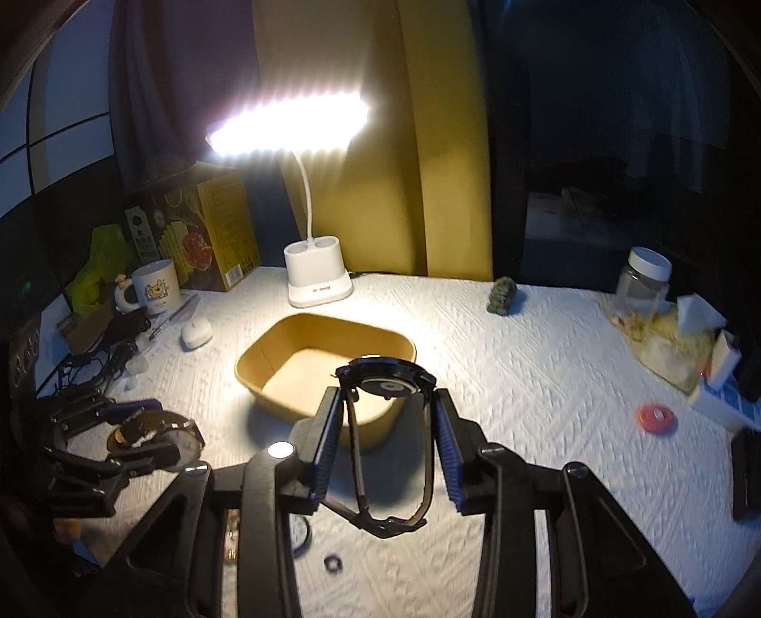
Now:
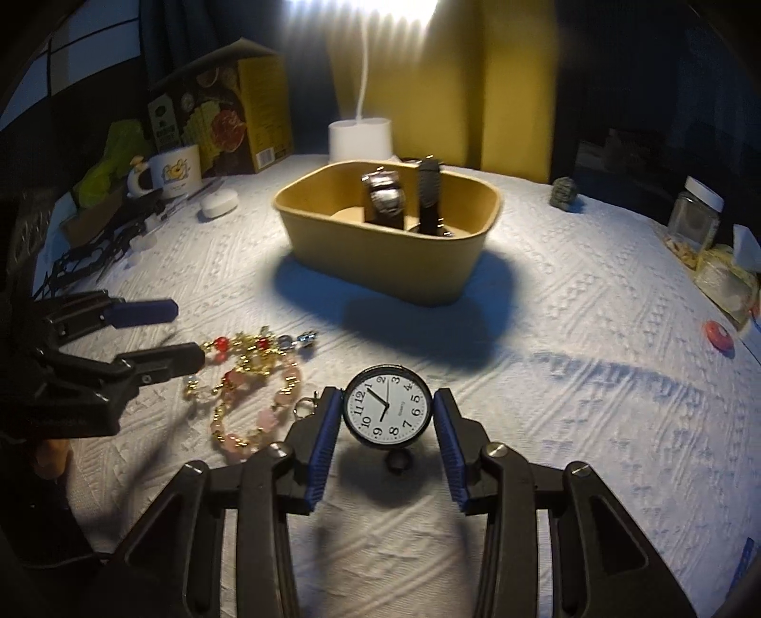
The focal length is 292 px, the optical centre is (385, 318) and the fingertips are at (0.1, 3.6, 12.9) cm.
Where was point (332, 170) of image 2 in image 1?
[281, 323]
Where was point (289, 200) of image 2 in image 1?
[248, 362]
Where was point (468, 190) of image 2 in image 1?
[390, 343]
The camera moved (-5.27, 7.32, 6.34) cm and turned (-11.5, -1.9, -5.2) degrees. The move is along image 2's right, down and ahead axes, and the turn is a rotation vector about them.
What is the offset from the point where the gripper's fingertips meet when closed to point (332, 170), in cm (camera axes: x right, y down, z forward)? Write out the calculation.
Match in image 1: (281, 323)
Lens distortion: too large to triangulate
Depth by eye: about 25.1 cm
Right of the camera: about -5.1 cm
Down from the camera: about -14.2 cm
Offset = (right, down, depth) - fingertips = (-5.1, -14.2, 25.1) - (0.1, 3.6, 12.9) = (-5.2, -17.8, 12.2) cm
Between the fingers? no
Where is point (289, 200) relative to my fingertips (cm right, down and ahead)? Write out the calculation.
Match in image 1: (248, 362)
Lens distortion: too large to triangulate
Depth by eye: about 22.1 cm
Right of the camera: about -8.0 cm
Down from the camera: about -9.9 cm
Offset = (right, down, depth) - fingertips = (-8.0, -9.9, 22.1) - (0.1, 3.6, 12.9) = (-8.1, -13.5, 9.2) cm
Between the fingers? no
